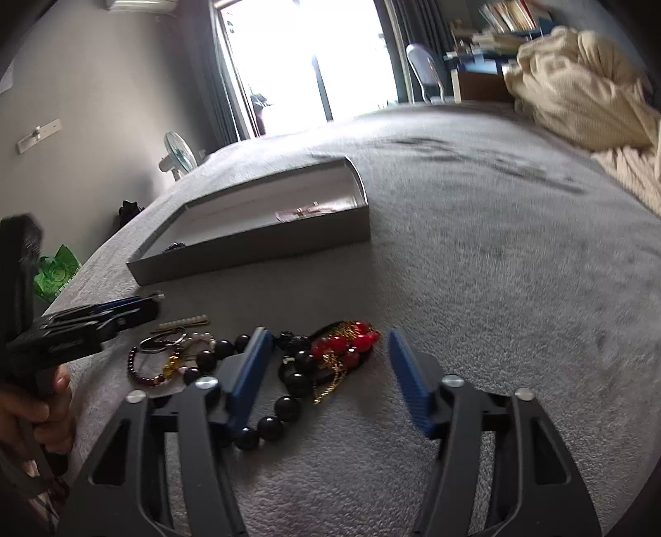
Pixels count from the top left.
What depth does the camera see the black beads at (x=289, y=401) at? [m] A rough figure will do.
I'd say 0.12 meters.
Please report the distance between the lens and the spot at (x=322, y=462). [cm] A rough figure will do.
The spot at (x=322, y=462) sits about 10 centimeters away.
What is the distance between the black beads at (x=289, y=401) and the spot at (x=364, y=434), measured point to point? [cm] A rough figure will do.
approx 4 centimeters
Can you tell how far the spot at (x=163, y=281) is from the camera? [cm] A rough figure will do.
That's 26 centimeters.
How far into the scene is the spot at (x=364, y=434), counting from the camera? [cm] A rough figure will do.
10 centimeters from the camera.
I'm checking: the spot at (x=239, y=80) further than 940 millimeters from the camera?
yes
